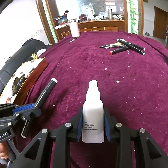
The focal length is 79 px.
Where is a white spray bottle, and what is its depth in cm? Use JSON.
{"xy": [93, 113], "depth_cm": 9.9}
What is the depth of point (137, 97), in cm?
17.0
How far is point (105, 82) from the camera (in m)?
0.21
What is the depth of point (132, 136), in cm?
6.3
